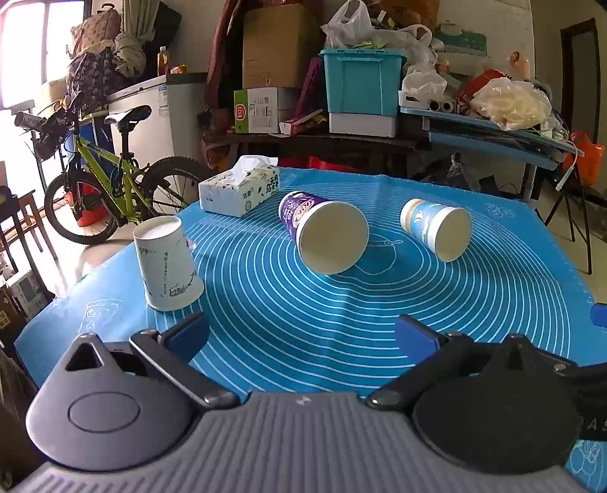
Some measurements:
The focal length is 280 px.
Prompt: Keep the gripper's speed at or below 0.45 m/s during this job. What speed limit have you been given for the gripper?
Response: My gripper speed limit is 0.45 m/s.

Prompt: Give me the depth of the blue silicone mat at (342, 303). No need to be exact.
Response: 272 mm

Prompt: How far away from the viewer does the spot at pixel (151, 59) sit? No need to be exact.
Response: 1342 mm

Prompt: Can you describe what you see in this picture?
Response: A gripper faces a table with a blue covering patterned with white rings, holding paper cups and a tissue box, with a cluttered room behind.

Prompt: What's the 3D distance the tissue box at (241, 188) to the blue silicone mat at (342, 303)? No need to be exact.
Response: 256 mm

Prompt: Quick one: depth of the blue-and-white cup at (436, 230)? No need to be exact.
Response: 303 mm

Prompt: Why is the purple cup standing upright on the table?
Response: The purple cup isn't upright; it is lying on its side.

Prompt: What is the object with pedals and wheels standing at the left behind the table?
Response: A green bicycle

